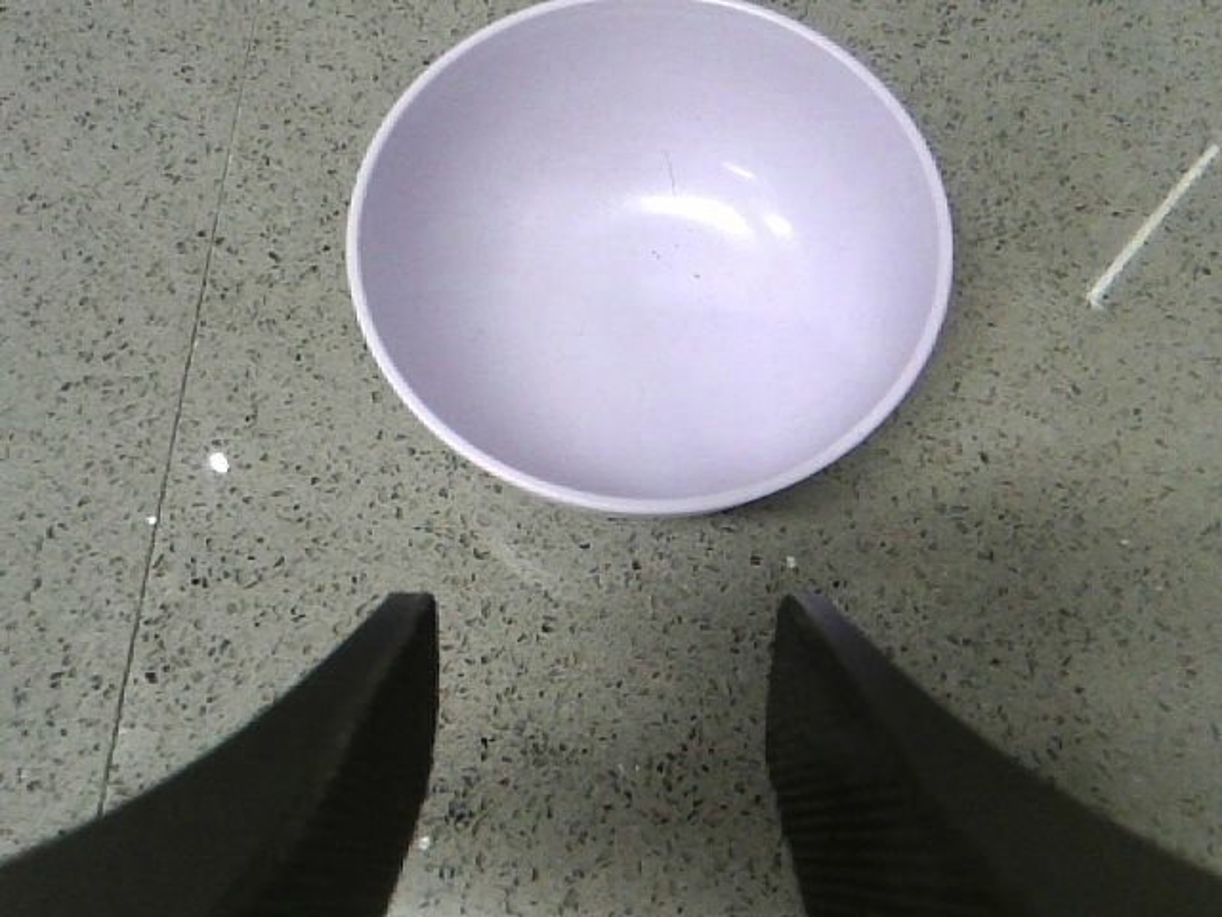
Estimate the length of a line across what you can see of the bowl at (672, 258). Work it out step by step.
Real span ≈ 13.1 cm
Endpoints: (346, 258), (951, 258)
Span in pixels = 951 - 346 = 605 px
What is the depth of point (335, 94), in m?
0.299
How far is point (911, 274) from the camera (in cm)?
21.3
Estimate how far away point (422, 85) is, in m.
0.226
